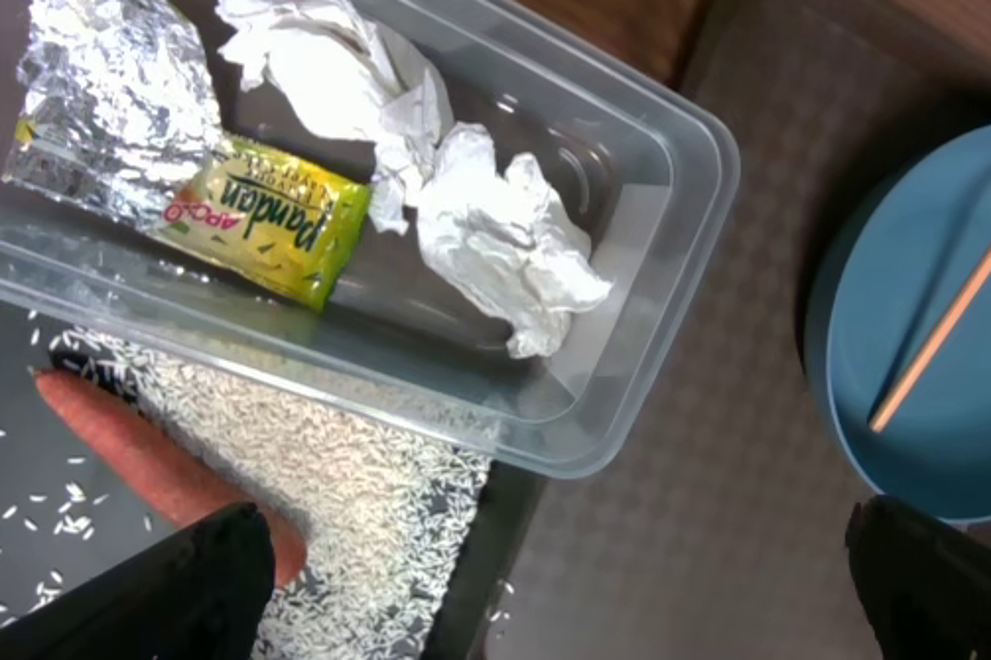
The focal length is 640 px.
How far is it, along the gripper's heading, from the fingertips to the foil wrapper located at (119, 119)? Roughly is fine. Around 174mm forward.
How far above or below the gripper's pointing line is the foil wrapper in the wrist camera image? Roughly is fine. 31mm up relative to the gripper axis.
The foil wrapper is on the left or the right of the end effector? Left!
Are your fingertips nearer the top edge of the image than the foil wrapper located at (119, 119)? No.
